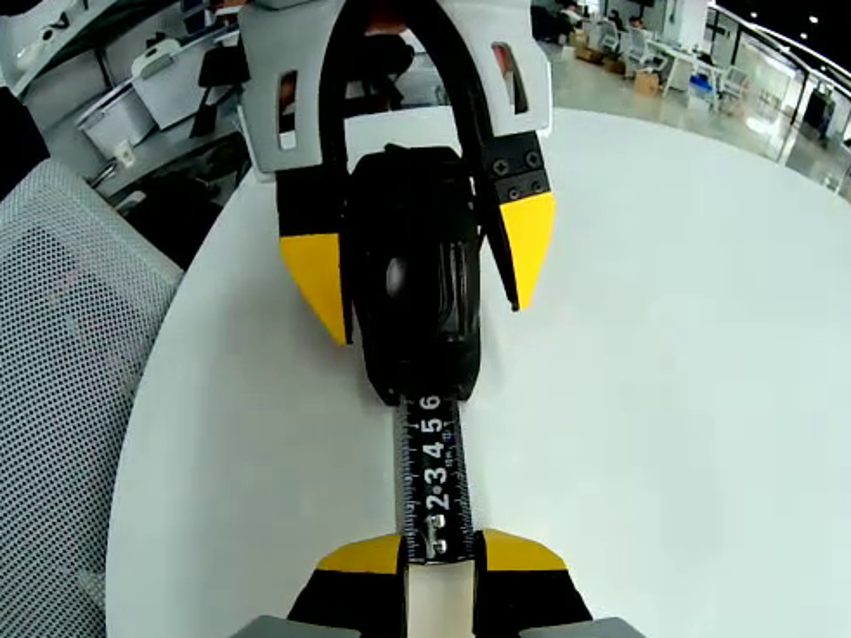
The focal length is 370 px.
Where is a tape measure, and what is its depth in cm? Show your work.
Location: (432, 456)
Opposite edges: (400, 482), (467, 478)
Size in pixels = sqrt((467 - 400)**2 + (482 - 478)**2) = 67 px
Actual size ~ 2.4 cm
Distance from the camera = focal length * actual size / size in pixels = 370 * 2.4 / 67 = 13.3 cm
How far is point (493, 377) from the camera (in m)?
0.162
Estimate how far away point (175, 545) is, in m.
0.119
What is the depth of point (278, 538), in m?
0.125
